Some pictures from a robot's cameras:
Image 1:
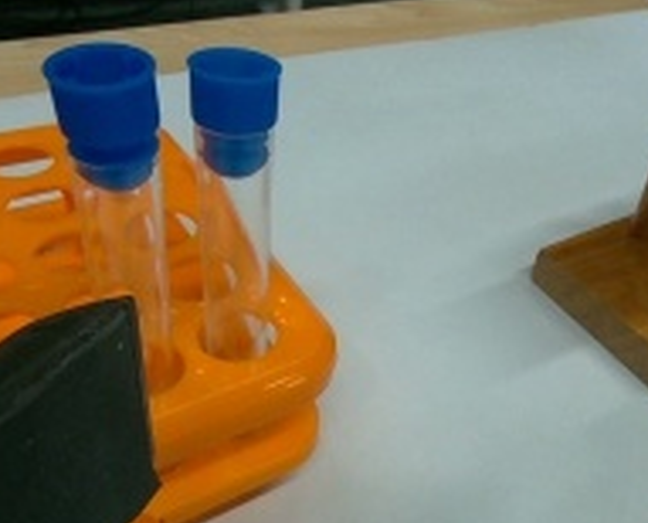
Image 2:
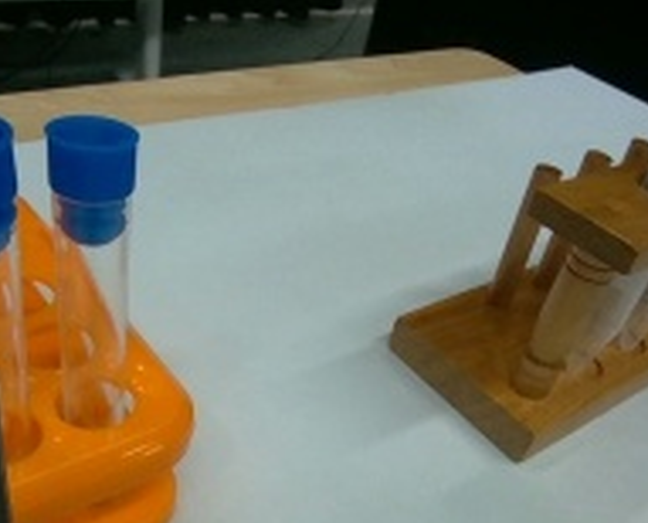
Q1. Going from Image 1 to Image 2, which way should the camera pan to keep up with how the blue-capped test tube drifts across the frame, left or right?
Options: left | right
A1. left

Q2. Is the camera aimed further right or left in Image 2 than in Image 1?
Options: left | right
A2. right

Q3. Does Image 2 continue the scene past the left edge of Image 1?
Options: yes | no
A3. no

